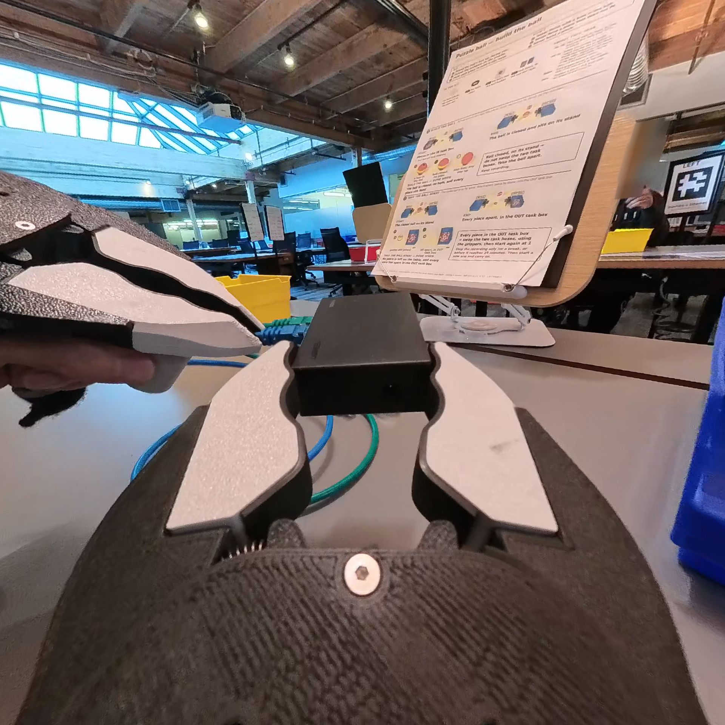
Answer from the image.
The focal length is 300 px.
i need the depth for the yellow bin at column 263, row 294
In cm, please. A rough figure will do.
Depth: 63 cm.

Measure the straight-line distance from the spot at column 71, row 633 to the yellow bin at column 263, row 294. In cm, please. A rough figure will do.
64 cm or so.

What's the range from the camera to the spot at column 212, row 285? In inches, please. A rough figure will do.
Around 6 in.

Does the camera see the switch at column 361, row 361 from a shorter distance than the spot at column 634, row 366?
yes

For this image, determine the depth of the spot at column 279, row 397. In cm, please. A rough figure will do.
About 9 cm from the camera.

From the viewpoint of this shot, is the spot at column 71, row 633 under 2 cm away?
no

